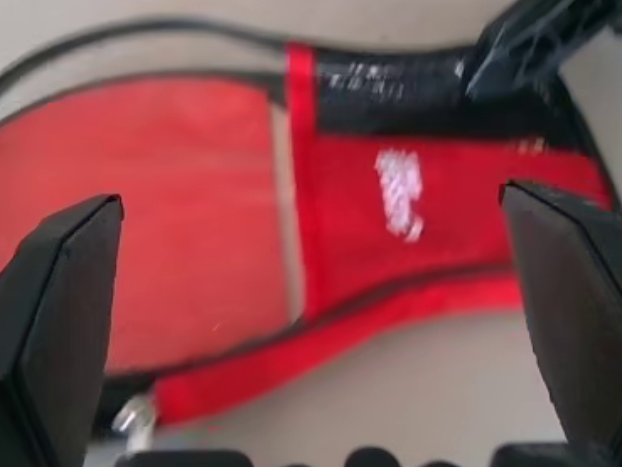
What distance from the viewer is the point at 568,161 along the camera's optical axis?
0.29 metres

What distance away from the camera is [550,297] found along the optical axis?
10.7 centimetres

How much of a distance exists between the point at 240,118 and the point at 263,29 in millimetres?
96

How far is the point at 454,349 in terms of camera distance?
0.27 m

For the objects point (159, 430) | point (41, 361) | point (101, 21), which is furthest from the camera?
point (101, 21)

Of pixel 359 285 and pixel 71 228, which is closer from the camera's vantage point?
pixel 71 228

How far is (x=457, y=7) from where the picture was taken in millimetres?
399

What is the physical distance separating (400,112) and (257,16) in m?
0.14

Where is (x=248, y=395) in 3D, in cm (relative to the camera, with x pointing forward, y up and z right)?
(24.3, -5.8, -2.3)

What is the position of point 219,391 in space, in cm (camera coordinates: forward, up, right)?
(24.1, -5.6, -3.3)

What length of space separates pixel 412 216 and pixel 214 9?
202 mm

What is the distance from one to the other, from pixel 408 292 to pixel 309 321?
0.04 m

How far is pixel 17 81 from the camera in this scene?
13.82 inches

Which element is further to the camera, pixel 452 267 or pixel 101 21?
pixel 101 21

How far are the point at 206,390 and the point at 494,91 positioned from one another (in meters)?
0.17

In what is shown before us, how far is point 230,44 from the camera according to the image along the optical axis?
1.230 feet

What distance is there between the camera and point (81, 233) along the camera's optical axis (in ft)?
0.34

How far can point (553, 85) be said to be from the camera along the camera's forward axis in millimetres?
308

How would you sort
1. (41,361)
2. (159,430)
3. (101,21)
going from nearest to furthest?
(41,361) < (159,430) < (101,21)

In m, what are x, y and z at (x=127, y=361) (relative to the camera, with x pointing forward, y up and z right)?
(0.252, -0.048, -0.069)

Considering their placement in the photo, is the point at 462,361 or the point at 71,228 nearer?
the point at 71,228

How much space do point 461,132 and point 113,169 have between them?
15.6 centimetres

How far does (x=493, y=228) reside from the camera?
0.888 feet
